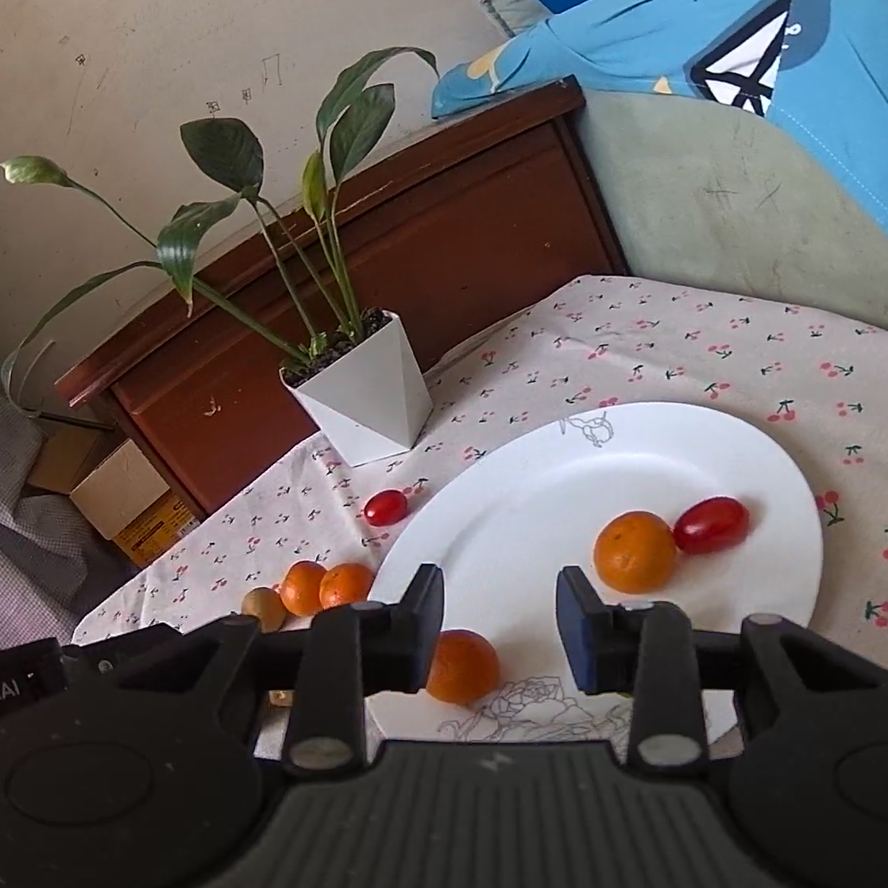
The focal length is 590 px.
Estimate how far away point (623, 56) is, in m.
0.369
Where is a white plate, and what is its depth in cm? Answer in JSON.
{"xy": [530, 510], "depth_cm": 29.5}
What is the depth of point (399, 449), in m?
0.417
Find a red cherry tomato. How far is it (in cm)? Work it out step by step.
Pixel: (716, 524)
Endpoints: (703, 501), (719, 550)
Apparent size = √((719 - 703)² + (550 - 501)²) = 52 px
Physical size ≈ 2.0 cm
Depth = focal length × physical size / apparent size = 590 × 2.0 / 52 = 22.7 cm
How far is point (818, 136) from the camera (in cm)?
27.3
